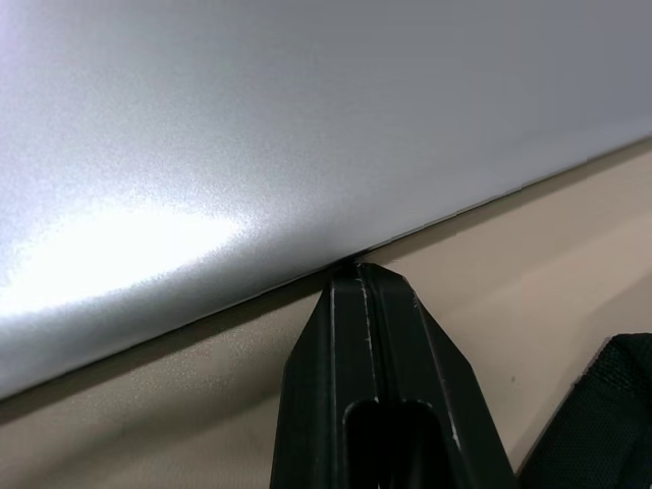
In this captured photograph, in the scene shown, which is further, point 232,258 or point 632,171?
point 632,171

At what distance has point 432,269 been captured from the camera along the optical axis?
10.3 centimetres

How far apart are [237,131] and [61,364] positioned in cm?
5.8

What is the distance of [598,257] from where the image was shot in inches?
4.70

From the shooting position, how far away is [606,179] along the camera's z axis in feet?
0.42

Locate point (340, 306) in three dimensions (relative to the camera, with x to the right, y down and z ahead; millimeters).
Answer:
(3, 11, 72)

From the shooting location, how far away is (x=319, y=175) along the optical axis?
0.281 feet

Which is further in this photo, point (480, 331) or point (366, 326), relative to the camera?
point (480, 331)

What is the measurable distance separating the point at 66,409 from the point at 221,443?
3.2 centimetres

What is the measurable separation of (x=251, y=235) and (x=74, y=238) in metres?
0.03

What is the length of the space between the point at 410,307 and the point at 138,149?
0.06 metres

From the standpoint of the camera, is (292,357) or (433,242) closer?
(292,357)

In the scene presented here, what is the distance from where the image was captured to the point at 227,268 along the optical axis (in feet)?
0.26

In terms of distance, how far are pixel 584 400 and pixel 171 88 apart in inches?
5.03

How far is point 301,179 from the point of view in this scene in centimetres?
8.5

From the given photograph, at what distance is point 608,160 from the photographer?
129 mm

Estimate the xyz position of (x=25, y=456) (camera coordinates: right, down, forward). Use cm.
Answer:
(-5.8, 4.1, 7.7)

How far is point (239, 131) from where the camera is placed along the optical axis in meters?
0.08

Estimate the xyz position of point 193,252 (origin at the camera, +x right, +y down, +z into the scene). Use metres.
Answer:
(-0.026, 0.001, 0.078)

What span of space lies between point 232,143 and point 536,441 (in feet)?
0.34

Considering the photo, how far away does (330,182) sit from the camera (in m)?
0.09
